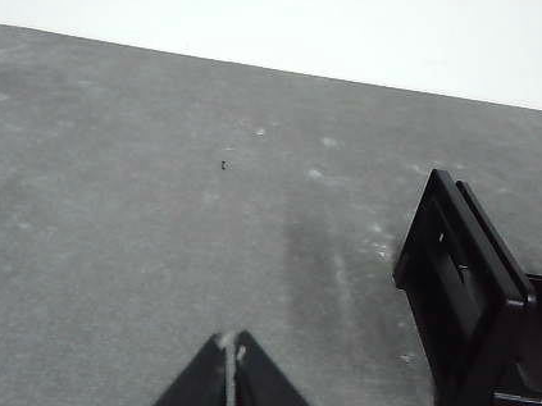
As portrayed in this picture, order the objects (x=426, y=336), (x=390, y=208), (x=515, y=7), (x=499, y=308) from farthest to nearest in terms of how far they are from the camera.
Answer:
(x=515, y=7), (x=390, y=208), (x=426, y=336), (x=499, y=308)

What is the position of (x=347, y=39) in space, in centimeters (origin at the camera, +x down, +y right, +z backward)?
(-19.5, 9.0, -70.2)

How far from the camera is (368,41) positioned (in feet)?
2.305

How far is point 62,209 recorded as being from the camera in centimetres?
37.8

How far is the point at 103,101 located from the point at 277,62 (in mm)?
250

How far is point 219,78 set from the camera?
0.664m

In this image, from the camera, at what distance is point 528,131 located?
67.4 cm

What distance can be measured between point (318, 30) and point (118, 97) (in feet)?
0.869

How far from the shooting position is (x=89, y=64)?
63.3 cm

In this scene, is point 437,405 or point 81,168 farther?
point 81,168

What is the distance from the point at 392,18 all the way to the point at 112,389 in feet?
1.853

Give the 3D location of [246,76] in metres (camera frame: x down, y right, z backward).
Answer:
(-0.150, -0.029, -0.689)

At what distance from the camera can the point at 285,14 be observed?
0.689m

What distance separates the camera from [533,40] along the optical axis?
0.699m

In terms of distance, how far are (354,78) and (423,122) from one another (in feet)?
0.391

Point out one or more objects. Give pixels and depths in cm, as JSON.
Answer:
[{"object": "rack", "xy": [491, 328], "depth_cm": 24.7}]

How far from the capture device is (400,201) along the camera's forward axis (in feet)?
1.552

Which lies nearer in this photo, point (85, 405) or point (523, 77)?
point (85, 405)
